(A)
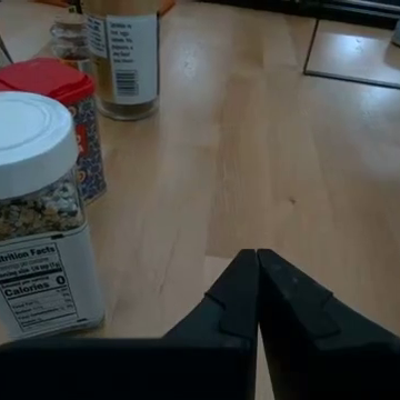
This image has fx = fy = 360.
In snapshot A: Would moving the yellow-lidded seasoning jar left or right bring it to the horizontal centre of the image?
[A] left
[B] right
[B]
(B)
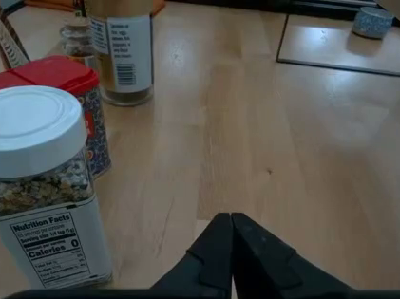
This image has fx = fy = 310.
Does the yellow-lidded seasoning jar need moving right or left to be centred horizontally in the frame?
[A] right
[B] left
[A]
